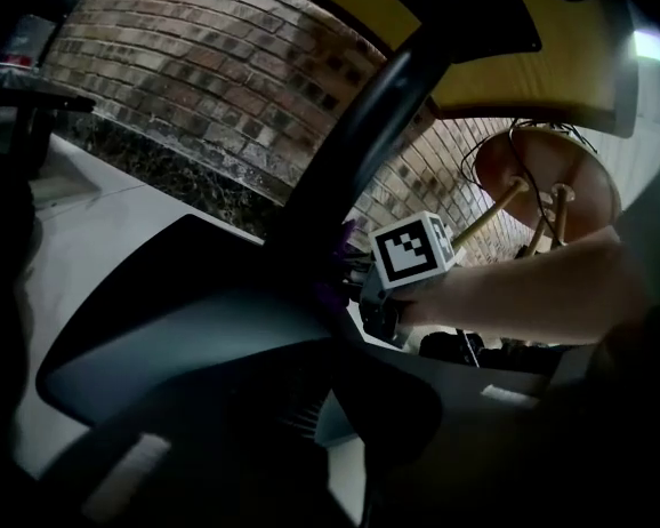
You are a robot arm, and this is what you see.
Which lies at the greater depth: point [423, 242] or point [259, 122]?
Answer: Point [259, 122].
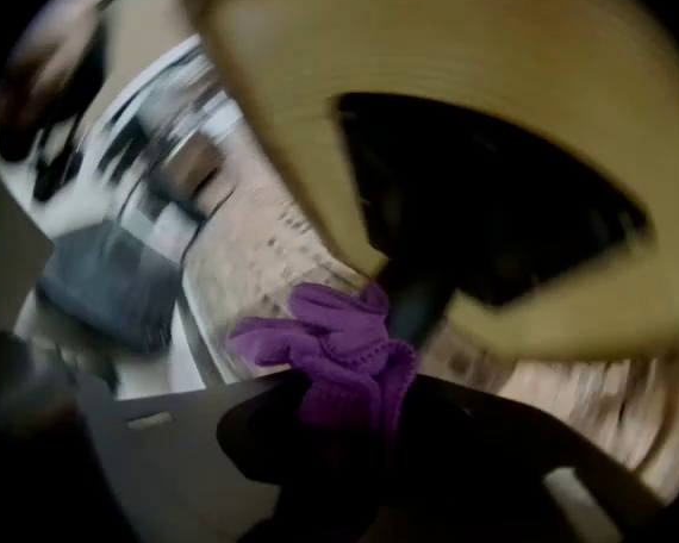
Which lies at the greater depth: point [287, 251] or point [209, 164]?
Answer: Point [209, 164].
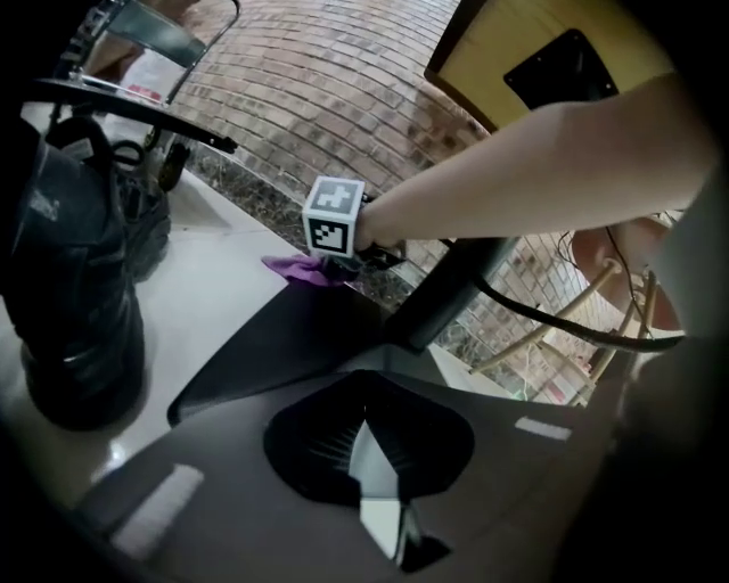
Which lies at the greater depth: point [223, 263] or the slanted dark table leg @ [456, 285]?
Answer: Point [223, 263].
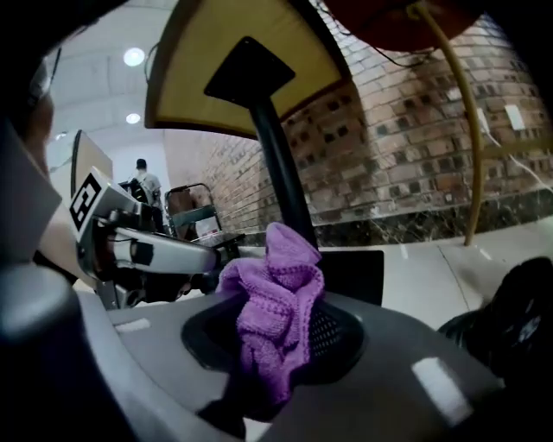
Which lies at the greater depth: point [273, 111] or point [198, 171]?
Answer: Point [198, 171].
